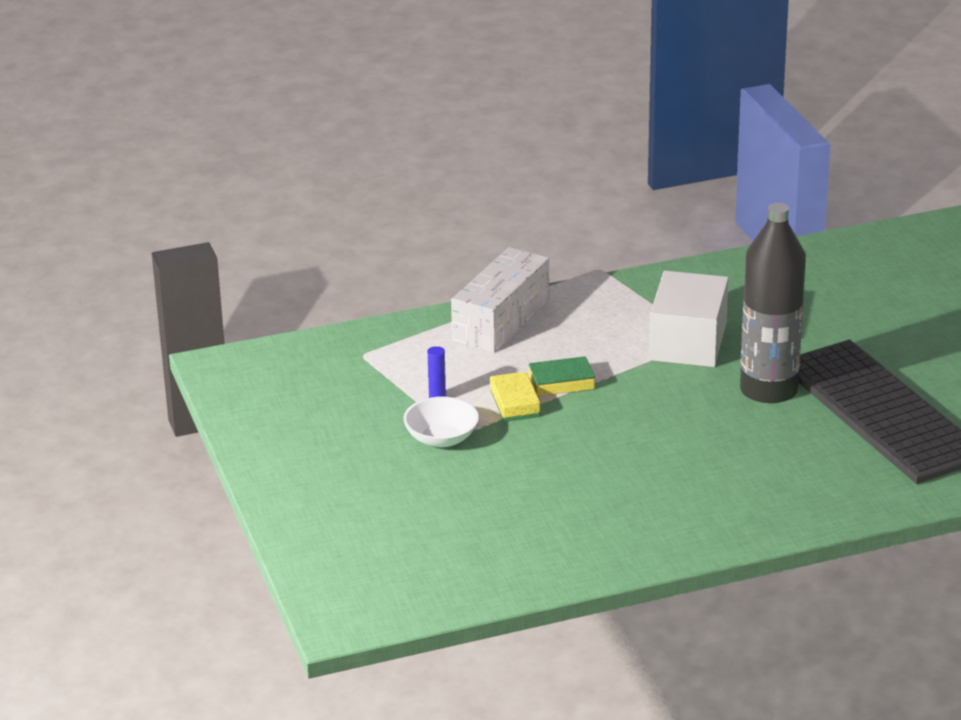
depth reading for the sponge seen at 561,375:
3.78 meters
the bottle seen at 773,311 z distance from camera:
3.66 meters
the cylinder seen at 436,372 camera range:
3.73 meters
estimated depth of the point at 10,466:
5.21 meters
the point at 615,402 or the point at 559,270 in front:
The point at 615,402
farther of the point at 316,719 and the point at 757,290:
The point at 316,719
